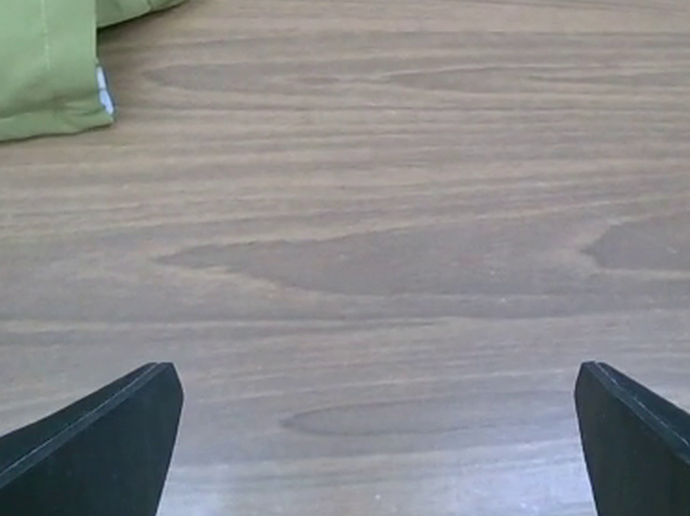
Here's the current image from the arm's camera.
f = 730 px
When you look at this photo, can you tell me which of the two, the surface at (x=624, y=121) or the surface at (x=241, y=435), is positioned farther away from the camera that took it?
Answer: the surface at (x=624, y=121)
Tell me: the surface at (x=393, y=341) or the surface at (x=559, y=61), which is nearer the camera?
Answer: the surface at (x=393, y=341)
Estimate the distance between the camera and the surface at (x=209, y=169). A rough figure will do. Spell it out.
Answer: three hundred thirty-one millimetres
